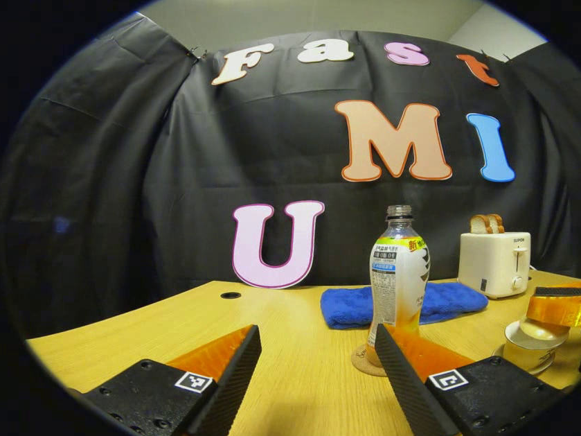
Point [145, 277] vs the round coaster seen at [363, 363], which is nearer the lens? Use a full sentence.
Between the round coaster seen at [363, 363] and point [145, 277], the nearer to the camera turns out to be the round coaster seen at [363, 363].
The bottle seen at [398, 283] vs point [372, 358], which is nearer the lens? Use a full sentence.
Between point [372, 358] and the bottle seen at [398, 283], the nearer to the camera turns out to be the bottle seen at [398, 283].
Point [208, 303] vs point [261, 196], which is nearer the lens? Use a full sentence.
Between point [261, 196] and point [208, 303], the nearer to the camera turns out to be point [208, 303].
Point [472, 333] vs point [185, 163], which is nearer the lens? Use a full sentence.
Between point [185, 163] and point [472, 333], the nearer to the camera turns out to be point [472, 333].
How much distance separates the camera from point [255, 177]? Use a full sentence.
Looking through the camera, point [255, 177] is about 91.0cm away.
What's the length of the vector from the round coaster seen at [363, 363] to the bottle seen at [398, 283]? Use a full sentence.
The vector from the round coaster seen at [363, 363] to the bottle seen at [398, 283] has a length of 15.7cm.
